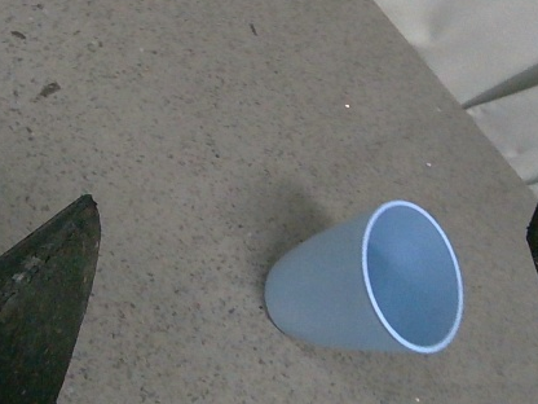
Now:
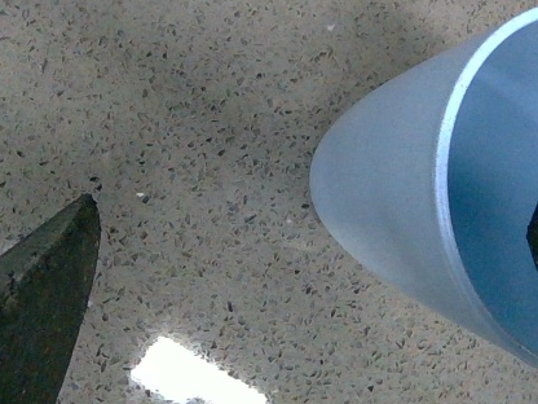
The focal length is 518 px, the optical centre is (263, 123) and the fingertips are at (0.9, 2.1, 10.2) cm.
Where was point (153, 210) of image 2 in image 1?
[180, 298]
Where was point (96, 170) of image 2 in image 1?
[151, 269]
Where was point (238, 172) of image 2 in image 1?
[227, 281]
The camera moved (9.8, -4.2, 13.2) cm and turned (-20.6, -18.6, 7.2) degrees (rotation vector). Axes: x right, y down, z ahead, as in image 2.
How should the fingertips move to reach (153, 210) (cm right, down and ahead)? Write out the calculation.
Match in image 1: (180, 298)
Lens distortion: small
With the camera's turn undone = (180, 298) rotated by (20.6, 18.6, -7.2) degrees = (361, 103)
Disparity in x = 361 - 153 = 208 px
Pixels from centre = 361 - 263 = 98 px
Depth = (focal length * move right - pixels from centre * move ahead) / disparity = (518 * 9.8 - 98 * 13.2) / 208 = (5076.4 - 1293.6) / 208 = 3782.8 / 208 = 18.2 cm
Right of the camera = (x - centre x) * depth / focal length = (153 - 263) * 18.2 / 518 = -3.9 cm
Down from the camera = (y - centre y) * depth / focal length = (210 - 123) * 18.2 / 518 = 3.1 cm
Offset = (right, down, depth) - fingertips = (-3.9, 3.1, 18.2) - (0.9, 2.1, 10.2) = (-4.8, 1.0, 8.0) cm
Between the fingers? no
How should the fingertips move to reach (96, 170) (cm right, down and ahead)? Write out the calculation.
Match in image 1: (151, 269)
Lens distortion: small
With the camera's turn undone = (151, 269) rotated by (20.6, 18.6, -7.2) degrees = (330, 79)
Disparity in x = 330 - 96 = 234 px
Pixels from centre = 330 - 263 = 67 px
Depth = (focal length * move right - pixels from centre * move ahead) / disparity = (518 * 9.8 - 67 * 13.2) / 234 = (5076.4 - 884.4) / 234 = 4192 / 234 = 17.9 cm
Right of the camera = (x - centre x) * depth / focal length = (96 - 263) * 17.9 / 518 = -5.8 cm
Down from the camera = (y - centre y) * depth / focal length = (170 - 123) * 17.9 / 518 = 1.6 cm
Offset = (right, down, depth) - fingertips = (-5.8, 1.6, 17.9) - (0.9, 2.1, 10.2) = (-6.7, -0.5, 7.7) cm
Between the fingers? no
